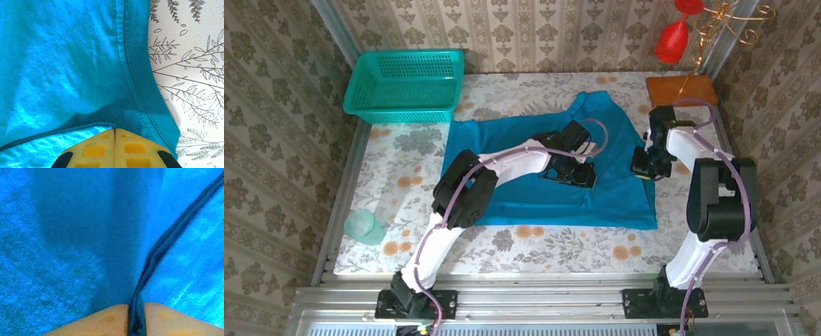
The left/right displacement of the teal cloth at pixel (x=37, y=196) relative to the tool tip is 31 millimetres to the left.
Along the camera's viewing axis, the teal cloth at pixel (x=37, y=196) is 79 millimetres out.
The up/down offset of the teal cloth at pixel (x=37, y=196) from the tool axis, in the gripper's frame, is 45 millimetres up.
